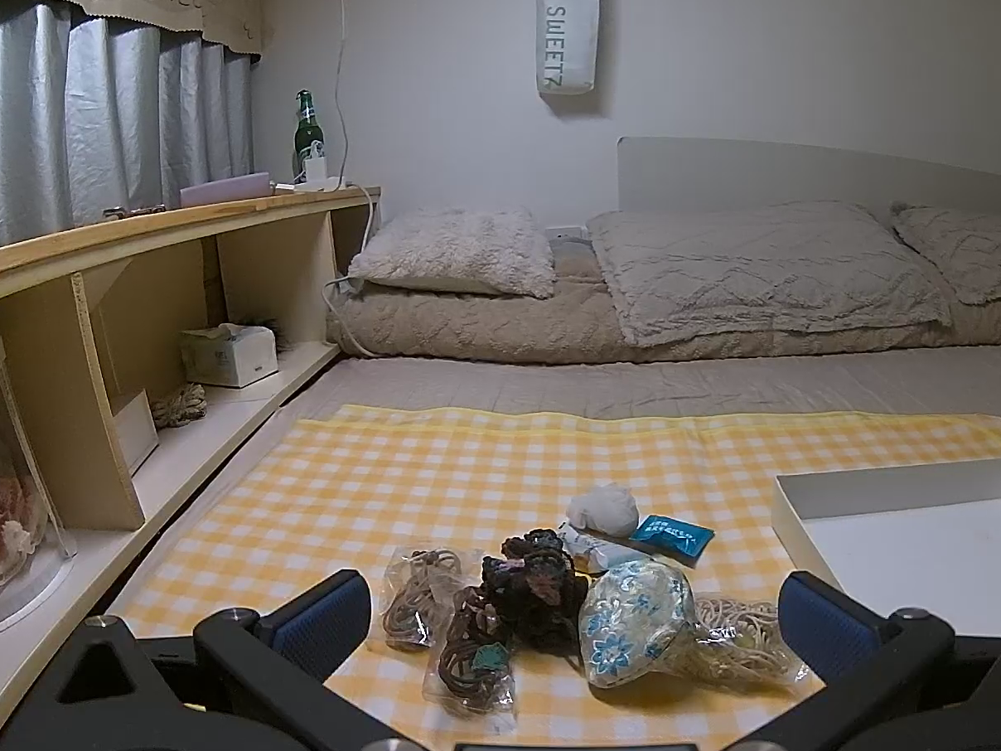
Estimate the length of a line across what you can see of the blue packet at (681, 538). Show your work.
Real size ~ 6.4 cm
Edges: (640, 524), (705, 546)
Apparent size = sqrt((705 - 640)**2 + (546 - 524)**2) = 69 px
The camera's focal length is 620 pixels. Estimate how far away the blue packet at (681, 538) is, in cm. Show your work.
Distance from the camera = focal length * real size / apparent size = 620 * 6.4 / 69 = 57.5 cm
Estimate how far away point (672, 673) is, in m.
0.384
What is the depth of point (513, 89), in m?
1.275
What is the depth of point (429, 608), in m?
0.427
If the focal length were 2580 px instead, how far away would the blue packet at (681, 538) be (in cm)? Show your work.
Distance from the camera = focal length * real size / apparent size = 2580 * 6.4 / 69 = 239.3 cm
